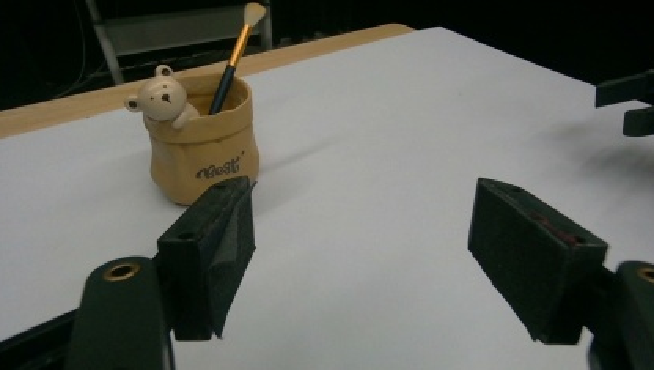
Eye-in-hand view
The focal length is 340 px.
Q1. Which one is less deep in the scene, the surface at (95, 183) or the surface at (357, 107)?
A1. The surface at (95, 183) is nearer.

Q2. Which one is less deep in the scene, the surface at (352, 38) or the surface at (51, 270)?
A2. The surface at (51, 270) is nearer.

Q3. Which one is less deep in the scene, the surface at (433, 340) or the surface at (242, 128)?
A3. The surface at (433, 340) is nearer.

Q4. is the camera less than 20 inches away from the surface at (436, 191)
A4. yep

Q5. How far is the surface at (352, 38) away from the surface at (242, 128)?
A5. About 18.2 inches apart.

